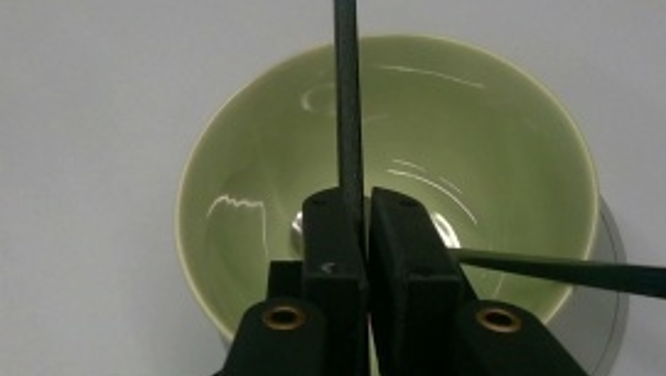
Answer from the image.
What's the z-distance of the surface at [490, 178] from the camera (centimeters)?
about 19.7cm
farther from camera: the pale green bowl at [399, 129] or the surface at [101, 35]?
the surface at [101, 35]
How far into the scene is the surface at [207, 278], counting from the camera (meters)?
about 0.156m
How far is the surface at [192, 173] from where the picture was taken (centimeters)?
about 16.9cm
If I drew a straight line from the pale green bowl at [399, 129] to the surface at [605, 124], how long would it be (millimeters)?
about 102mm
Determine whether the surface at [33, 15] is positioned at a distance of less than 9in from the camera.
no
